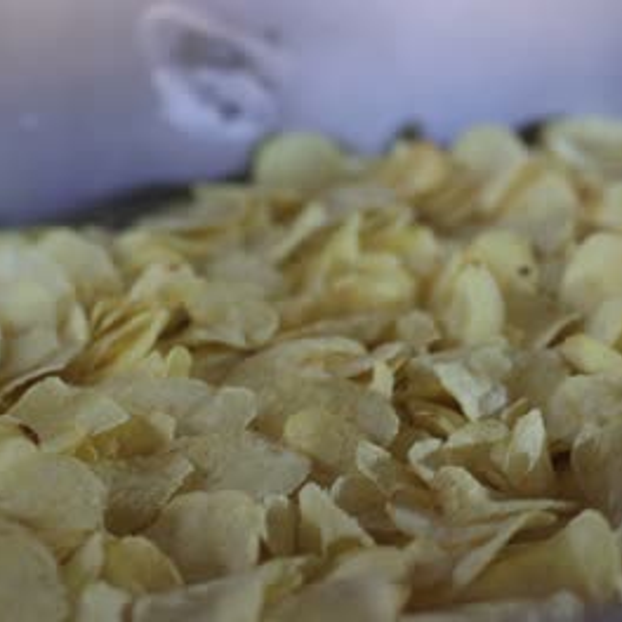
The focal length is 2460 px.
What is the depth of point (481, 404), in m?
0.975
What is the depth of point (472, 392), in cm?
98.1
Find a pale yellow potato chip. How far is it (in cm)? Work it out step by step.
Pixel: (557, 566)
Edge pixels: (462, 592), (618, 552)
Apparent size = sqrt((618 - 462)**2 + (592 - 552)**2) = 161 px
Physical size ~ 5.3 cm
Depth = focal length * physical size / apparent size = 2460 * 5.3 / 161 = 81.0 cm
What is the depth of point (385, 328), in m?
1.072
